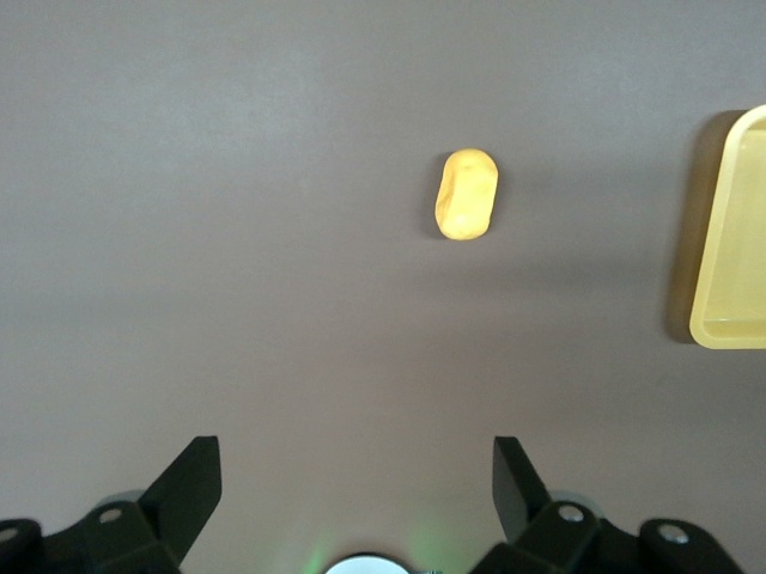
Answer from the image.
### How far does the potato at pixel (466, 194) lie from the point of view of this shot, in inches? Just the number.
17.9

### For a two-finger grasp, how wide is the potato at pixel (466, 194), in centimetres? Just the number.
5.7

